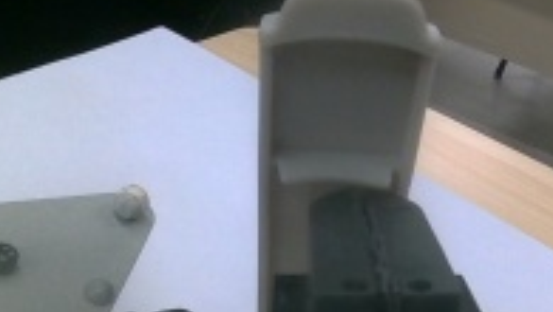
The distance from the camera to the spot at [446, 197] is 35.1 centimeters.
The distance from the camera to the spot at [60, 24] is 81.3 centimeters.
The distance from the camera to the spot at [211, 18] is 102.0 centimeters.
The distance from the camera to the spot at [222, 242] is 31.4 centimeters.
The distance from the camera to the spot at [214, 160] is 37.2 centimeters.
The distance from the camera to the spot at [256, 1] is 108.9 centimeters.
